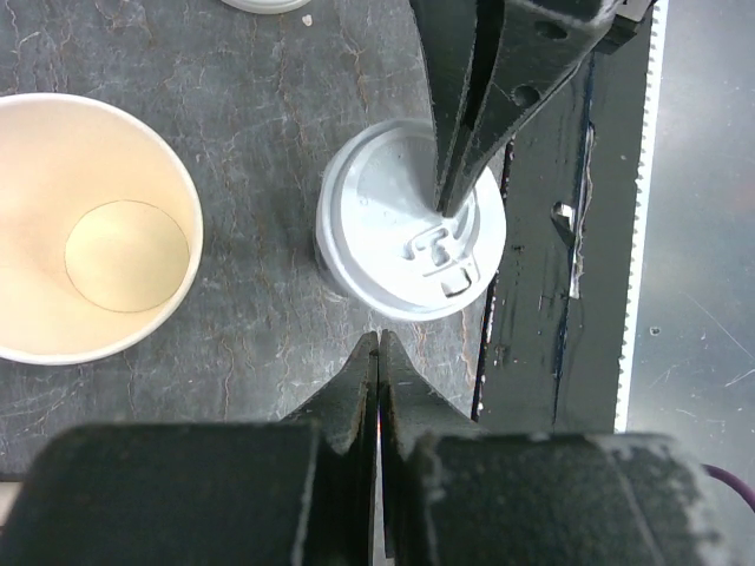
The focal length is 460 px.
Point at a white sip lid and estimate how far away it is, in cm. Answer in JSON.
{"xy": [418, 264], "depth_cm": 19.4}
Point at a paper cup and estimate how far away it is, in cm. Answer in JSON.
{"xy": [100, 212], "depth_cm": 24.4}
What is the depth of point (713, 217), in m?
0.382
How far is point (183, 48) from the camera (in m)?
0.266
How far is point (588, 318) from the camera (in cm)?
34.1
